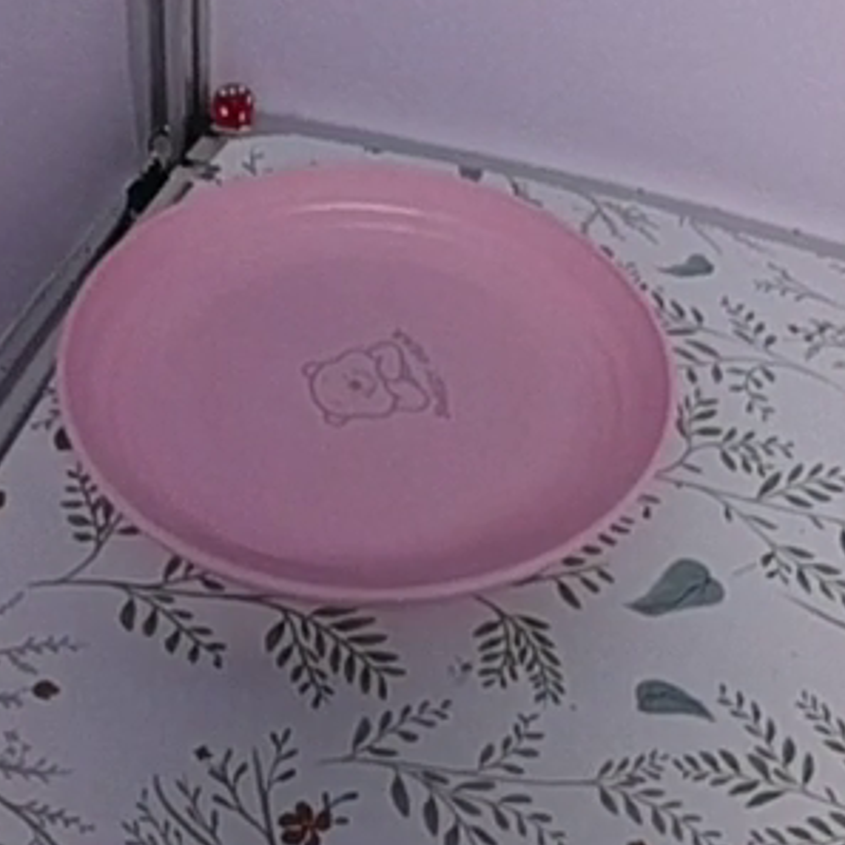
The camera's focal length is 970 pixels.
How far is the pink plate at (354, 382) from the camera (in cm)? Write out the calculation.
True span ~ 19.5 cm
Edge pixels: (61, 384), (672, 384)
Span in pixels = 672 - 61 = 611 px
Distance from the camera = focal length * true span / span in pixels = 970 * 19.5 / 611 = 31.0 cm
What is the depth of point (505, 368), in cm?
33.3
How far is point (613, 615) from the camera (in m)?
0.283
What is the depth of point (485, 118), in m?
0.453
